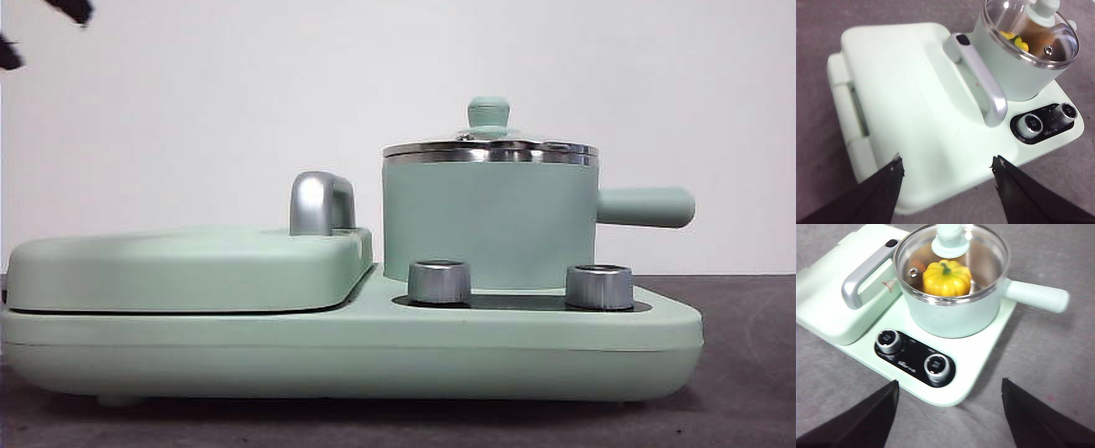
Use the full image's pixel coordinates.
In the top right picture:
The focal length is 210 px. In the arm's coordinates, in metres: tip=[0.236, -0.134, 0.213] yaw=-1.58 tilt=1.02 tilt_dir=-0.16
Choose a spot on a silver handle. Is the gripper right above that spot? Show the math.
Silver handle: at (983, 79)
Going straight down, the gripper lands at: (923, 207)
Offset right in the image: about 0.057 m
Offset up in the image: about 0.139 m
Image right, in the arm's axes = (cos(yaw), sin(yaw)) = (cos(-1.58), sin(-1.58)) = (-0.009, -1.000)
Image up, in the arm's axes = (-sin(yaw), cos(yaw)) = (1.000, -0.009)
Move = offset right * image right + offset up * image up = 0.057 * (-0.009, -1.000) + 0.139 * (1.000, -0.009) = (0.138, -0.058) m
Target = tip + move = (0.236, -0.134) + (0.138, -0.058) = (0.374, -0.192) m
Distance to move = sqrt(0.138^2 + (-0.058)^2) = 0.150 m
Lined up (within 0.02 m)? 0.150 >= 0.02, so no
